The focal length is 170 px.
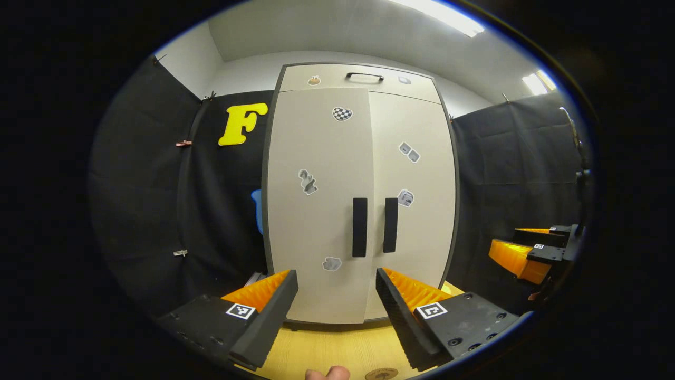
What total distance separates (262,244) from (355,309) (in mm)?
698

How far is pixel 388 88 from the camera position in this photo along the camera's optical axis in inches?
15.26

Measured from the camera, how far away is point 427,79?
0.404 metres

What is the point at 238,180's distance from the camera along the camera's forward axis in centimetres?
85.0

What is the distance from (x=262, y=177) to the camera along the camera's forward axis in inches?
14.23

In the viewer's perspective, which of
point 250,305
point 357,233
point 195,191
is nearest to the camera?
point 250,305

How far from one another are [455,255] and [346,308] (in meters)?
1.006

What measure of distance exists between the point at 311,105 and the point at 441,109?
15.97 inches

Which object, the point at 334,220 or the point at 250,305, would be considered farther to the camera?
the point at 334,220

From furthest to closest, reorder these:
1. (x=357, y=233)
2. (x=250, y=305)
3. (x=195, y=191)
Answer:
1. (x=195, y=191)
2. (x=357, y=233)
3. (x=250, y=305)

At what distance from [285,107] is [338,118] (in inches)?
5.60

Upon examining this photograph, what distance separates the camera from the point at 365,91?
37.8 centimetres

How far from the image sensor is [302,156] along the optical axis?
367mm

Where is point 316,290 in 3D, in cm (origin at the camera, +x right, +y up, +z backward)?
(-5.2, -27.9, -36.1)

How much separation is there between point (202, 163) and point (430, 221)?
1.162m

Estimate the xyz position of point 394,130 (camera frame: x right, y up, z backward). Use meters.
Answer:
(0.148, 0.180, -0.386)

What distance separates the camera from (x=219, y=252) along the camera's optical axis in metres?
0.778

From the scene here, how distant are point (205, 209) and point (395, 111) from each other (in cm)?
106.2

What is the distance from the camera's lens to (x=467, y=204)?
3.096ft

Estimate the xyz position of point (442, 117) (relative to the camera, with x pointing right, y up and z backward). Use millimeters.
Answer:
(329, 267, -401)

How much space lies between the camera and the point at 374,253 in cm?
37.7

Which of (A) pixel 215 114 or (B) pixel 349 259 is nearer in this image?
(B) pixel 349 259
